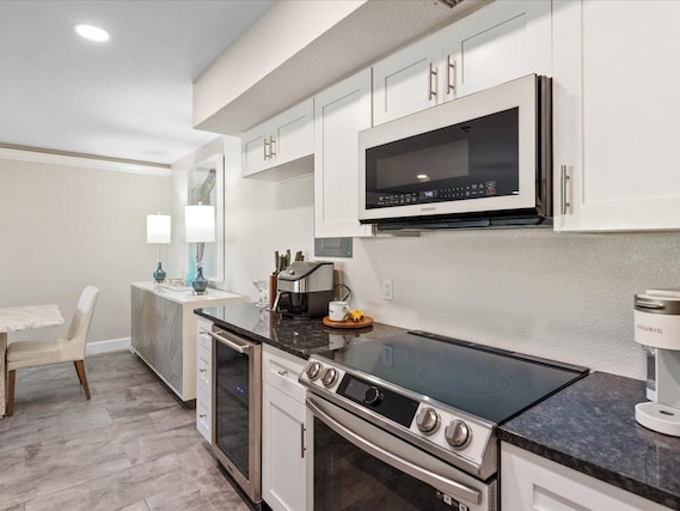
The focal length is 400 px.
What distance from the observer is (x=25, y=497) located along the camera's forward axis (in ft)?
6.88

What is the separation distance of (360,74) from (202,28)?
98 cm

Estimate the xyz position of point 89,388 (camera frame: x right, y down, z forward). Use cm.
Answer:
(-230, 122, 361)

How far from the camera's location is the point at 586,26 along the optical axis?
1.07 m

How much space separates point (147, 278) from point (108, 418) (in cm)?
257

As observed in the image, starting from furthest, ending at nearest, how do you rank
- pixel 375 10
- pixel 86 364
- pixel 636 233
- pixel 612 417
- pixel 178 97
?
pixel 86 364 > pixel 178 97 > pixel 375 10 > pixel 636 233 > pixel 612 417

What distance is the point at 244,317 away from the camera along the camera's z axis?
2.30m

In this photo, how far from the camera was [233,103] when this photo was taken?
238 cm

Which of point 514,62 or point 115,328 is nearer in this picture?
point 514,62

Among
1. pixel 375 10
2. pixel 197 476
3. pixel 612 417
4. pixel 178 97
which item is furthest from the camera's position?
pixel 178 97

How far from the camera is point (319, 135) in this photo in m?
2.05

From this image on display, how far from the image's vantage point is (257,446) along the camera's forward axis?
1.90 m

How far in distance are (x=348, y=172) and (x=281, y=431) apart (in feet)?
3.96

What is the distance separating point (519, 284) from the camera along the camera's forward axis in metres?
1.53

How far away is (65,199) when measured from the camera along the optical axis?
4692 millimetres

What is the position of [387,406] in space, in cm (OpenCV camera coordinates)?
(14, 44, 114)

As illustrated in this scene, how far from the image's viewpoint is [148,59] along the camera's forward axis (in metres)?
2.44

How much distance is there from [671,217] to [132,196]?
18.2 ft

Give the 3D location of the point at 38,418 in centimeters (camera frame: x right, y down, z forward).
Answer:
(-235, 127, 307)

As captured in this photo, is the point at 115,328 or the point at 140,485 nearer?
the point at 140,485

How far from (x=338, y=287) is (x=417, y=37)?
4.45 feet

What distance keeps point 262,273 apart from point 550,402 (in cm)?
252

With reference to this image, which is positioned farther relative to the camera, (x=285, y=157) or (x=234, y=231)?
(x=234, y=231)
